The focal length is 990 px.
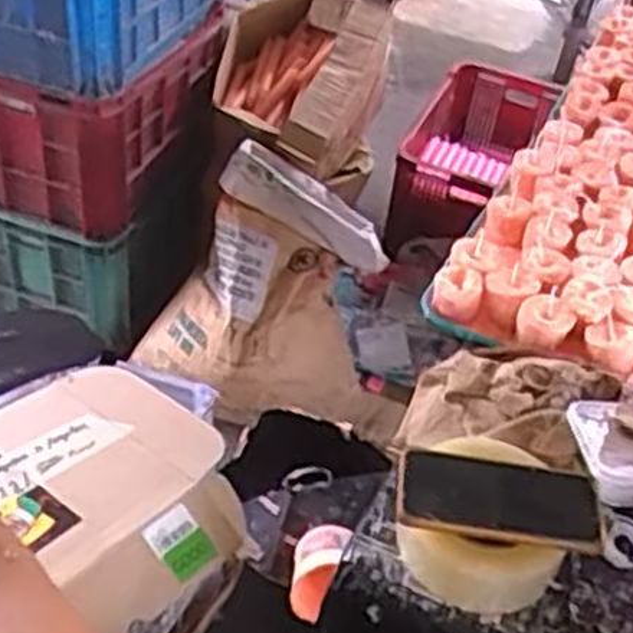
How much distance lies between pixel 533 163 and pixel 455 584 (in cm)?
54.1

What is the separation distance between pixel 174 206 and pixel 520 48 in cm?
151.1

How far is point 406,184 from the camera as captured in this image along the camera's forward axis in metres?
1.896

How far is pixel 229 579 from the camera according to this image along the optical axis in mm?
1092

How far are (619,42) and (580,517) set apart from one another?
818mm

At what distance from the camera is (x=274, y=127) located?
167.1cm

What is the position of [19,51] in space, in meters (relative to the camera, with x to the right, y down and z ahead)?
(-0.431, -0.385, 1.417)

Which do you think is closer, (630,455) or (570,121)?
(630,455)

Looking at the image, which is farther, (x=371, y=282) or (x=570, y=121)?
(x=371, y=282)

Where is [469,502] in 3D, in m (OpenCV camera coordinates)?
(0.120, 0.144, 0.781)

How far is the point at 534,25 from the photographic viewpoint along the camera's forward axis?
269.5 centimetres

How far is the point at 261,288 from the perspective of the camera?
1.580 meters

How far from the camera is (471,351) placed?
3.169 ft

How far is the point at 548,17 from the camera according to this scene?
8.688ft

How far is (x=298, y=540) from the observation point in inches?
45.53

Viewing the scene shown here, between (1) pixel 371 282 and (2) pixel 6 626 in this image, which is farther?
(1) pixel 371 282

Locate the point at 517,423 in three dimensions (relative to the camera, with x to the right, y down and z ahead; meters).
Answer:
(0.175, 0.092, 0.867)

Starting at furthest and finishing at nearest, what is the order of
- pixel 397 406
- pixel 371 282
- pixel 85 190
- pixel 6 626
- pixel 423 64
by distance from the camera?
pixel 423 64 → pixel 371 282 → pixel 397 406 → pixel 85 190 → pixel 6 626

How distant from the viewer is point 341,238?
1.576 meters

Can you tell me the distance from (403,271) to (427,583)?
3.985 feet

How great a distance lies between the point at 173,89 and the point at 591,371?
976mm

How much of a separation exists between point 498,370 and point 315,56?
3.324 feet

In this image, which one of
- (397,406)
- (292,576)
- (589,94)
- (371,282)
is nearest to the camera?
(292,576)
